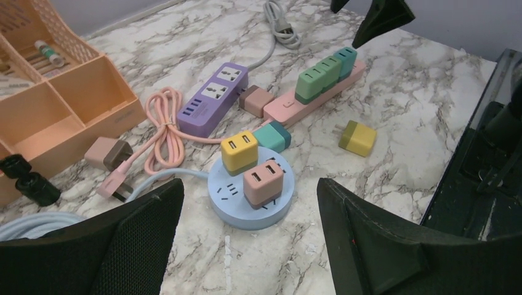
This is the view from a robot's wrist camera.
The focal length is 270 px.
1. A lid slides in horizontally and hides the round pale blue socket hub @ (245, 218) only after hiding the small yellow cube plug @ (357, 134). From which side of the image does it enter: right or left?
Right.
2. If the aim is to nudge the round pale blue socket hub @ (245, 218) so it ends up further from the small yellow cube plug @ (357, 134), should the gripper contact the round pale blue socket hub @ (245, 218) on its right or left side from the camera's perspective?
Right.
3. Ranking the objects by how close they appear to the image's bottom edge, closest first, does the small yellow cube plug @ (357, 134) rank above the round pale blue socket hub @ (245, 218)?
No.
